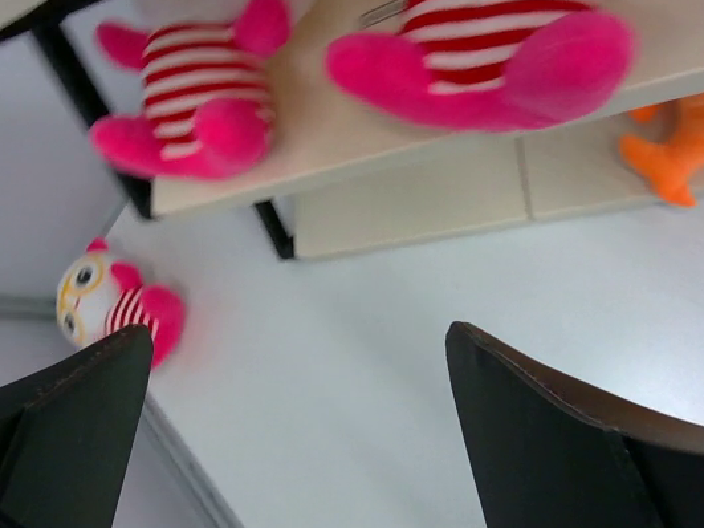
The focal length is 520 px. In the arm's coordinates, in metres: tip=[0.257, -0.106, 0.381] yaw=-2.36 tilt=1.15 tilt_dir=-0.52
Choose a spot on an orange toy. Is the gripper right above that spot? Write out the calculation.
Orange toy: at (667, 163)
Where the gripper would land: (512, 362)
Error right in the image ≈ 0.127 m
Error up in the image ≈ 0.139 m
Image right, in the arm's axes = (cos(yaw), sin(yaw)) = (cos(-2.36), sin(-2.36)) = (-0.710, -0.704)
Image up, in the arm's axes = (-sin(yaw), cos(yaw)) = (0.704, -0.710)
Move = error right * image right + error up * image up = 0.127 * (-0.710, -0.704) + 0.139 * (0.704, -0.710) = (0.008, -0.188) m
Target = tip + move = (0.257, -0.106) + (0.008, -0.188) = (0.265, -0.294) m
Length of the move = sqrt(0.008^2 + (-0.188)^2) = 0.188 m
Lined up (within 0.02 m)? 0.188 >= 0.02, so no
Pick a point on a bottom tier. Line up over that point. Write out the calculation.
Bottom tier: at (561, 173)
Where the gripper would land: (512, 362)
Error right in the image ≈ 0.056 m
Error up in the image ≈ 0.156 m
Image right, in the arm's axes = (cos(yaw), sin(yaw)) = (cos(-2.36), sin(-2.36)) = (-0.710, -0.704)
Image up, in the arm's axes = (-sin(yaw), cos(yaw)) = (0.704, -0.710)
Move = error right * image right + error up * image up = 0.056 * (-0.710, -0.704) + 0.156 * (0.704, -0.710) = (0.070, -0.150) m
Target = tip + move = (0.257, -0.106) + (0.070, -0.150) = (0.327, -0.256) m
Length of the move = sqrt(0.070^2 + (-0.150)^2) = 0.166 m
Lined up before moving (within 0.02 m)? 0.166 >= 0.02, so no
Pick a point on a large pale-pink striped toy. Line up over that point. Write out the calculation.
Large pale-pink striped toy: at (505, 44)
Where the gripper would land: (512, 362)
Error right in the image ≈ 0.055 m
Error up in the image ≈ 0.118 m
Image right, in the arm's axes = (cos(yaw), sin(yaw)) = (cos(-2.36), sin(-2.36)) = (-0.710, -0.704)
Image up, in the arm's axes = (-sin(yaw), cos(yaw)) = (0.704, -0.710)
Move = error right * image right + error up * image up = 0.055 * (-0.710, -0.704) + 0.118 * (0.704, -0.710) = (0.044, -0.122) m
Target = tip + move = (0.257, -0.106) + (0.044, -0.122) = (0.301, -0.228) m
Length of the move = sqrt(0.044^2 + (-0.122)^2) = 0.130 m
Lined up before moving (within 0.02 m)? 0.130 >= 0.02, so no
